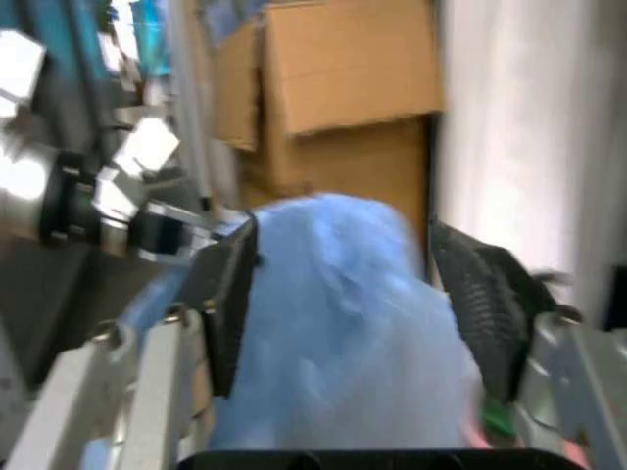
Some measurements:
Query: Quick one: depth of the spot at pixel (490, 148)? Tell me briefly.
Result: Roughly 528 millimetres.
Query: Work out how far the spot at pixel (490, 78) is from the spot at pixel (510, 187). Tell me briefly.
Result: Just about 139 millimetres.
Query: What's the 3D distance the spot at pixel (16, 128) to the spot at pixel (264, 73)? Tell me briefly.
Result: ~378 millimetres
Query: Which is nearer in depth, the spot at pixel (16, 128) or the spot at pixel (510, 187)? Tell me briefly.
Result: The spot at pixel (16, 128) is in front.
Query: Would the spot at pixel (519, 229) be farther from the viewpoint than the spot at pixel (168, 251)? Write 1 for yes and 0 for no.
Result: 1
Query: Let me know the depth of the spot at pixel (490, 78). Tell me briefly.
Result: Around 505 millimetres.
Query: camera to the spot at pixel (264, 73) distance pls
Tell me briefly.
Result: Looks like 570 millimetres.
